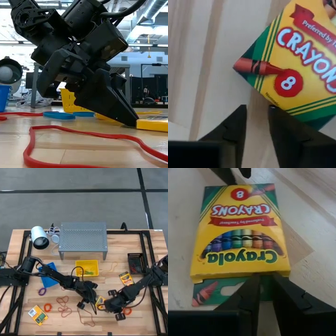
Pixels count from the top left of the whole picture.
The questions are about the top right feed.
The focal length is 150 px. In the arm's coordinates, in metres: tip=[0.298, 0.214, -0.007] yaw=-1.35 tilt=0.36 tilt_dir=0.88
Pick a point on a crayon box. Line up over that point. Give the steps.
Crayon box: pixel (317, 60)
Where the gripper would land: (258, 108)
Offset right in the picture ~ 0.035 m
Offset up in the picture ~ 0.034 m
Picture right, in the arm's axes = (cos(yaw), sin(yaw)) = (cos(-1.35), sin(-1.35)) = (0.219, -0.976)
Picture up, in the arm's axes = (-sin(yaw), cos(yaw)) = (0.976, 0.219)
Move = offset right * picture right + offset up * picture up = 0.035 * (0.219, -0.976) + 0.034 * (0.976, 0.219) = (0.041, -0.027) m
Goal = tip + move = (0.298, 0.214) + (0.041, -0.027) = (0.339, 0.187) m
Length of the move = sqrt(0.041**2 + (-0.027)**2) = 0.049 m
Lined up already (within 0.02 m)? 0.049 >= 0.02, so no
